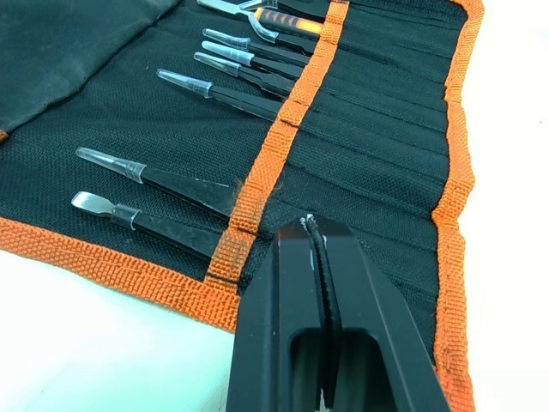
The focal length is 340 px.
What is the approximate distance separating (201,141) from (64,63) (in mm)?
76

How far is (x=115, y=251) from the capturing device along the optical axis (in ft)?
0.334

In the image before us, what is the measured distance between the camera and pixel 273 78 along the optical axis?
158mm

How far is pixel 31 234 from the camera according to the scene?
101 mm

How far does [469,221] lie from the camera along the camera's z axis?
0.122 metres

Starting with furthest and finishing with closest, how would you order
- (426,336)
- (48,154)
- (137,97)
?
1. (137,97)
2. (48,154)
3. (426,336)

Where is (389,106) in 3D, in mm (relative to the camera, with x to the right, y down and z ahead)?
(55, -46, 159)

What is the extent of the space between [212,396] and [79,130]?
104mm

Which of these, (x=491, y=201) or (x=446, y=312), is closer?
(x=446, y=312)

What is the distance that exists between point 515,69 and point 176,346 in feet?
0.732

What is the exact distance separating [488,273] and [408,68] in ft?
0.389

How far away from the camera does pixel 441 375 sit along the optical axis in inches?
3.49

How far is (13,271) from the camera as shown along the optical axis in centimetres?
9.7

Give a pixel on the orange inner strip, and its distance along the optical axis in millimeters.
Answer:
(279, 129), 136 millimeters

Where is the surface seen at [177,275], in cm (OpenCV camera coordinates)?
(-2.8, 2.1, 9.9)

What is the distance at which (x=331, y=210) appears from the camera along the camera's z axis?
118mm

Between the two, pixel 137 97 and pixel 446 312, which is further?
pixel 137 97

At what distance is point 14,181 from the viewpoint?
11.1cm
